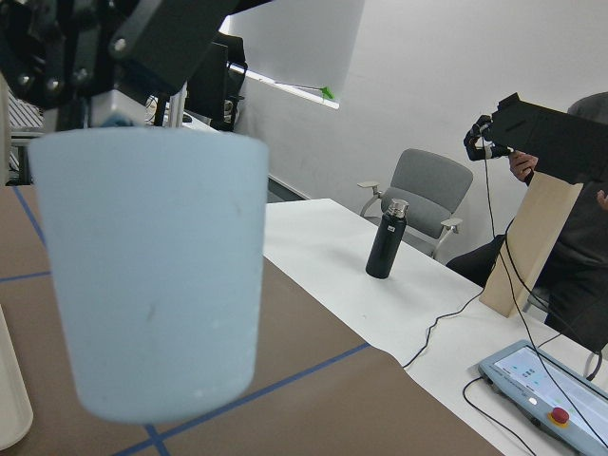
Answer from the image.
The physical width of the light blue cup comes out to 8.5 cm.
